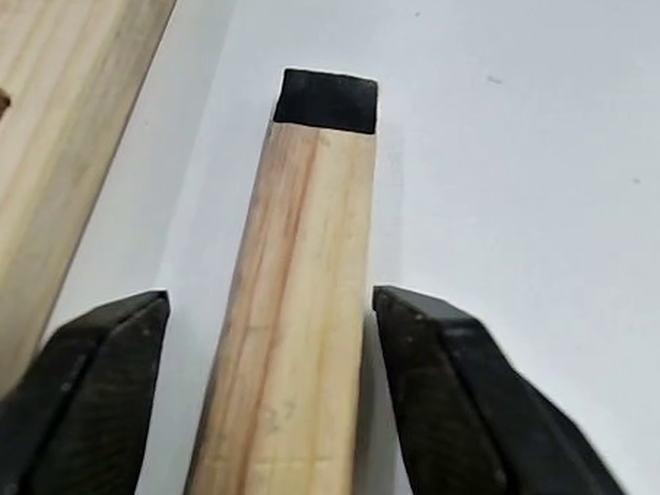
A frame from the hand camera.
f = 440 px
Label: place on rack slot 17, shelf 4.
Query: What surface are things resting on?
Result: A plain white surface
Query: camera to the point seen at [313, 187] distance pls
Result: 9.7 cm
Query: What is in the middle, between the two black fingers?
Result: It is a light wooden bar with a black end.
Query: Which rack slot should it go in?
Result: It should go in rack slot 17.
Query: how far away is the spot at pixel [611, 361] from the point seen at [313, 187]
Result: 7.6 cm
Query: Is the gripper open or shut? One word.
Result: Open
